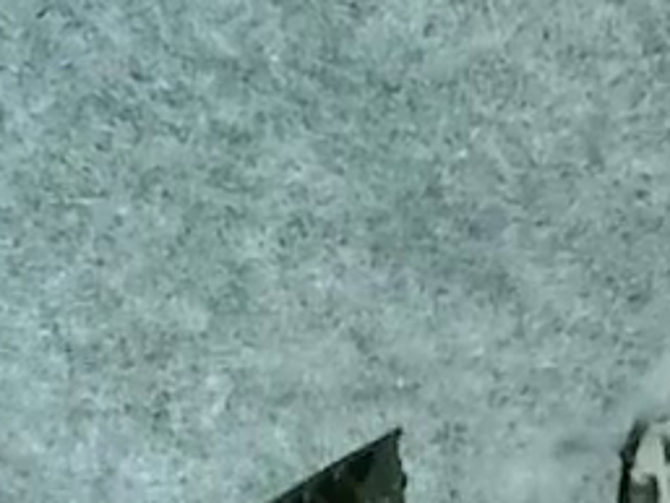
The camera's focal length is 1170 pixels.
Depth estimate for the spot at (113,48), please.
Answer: 16.3 cm
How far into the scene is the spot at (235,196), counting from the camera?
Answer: 16.2 cm
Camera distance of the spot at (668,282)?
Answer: 15.4 cm
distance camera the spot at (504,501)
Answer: 15.8 cm
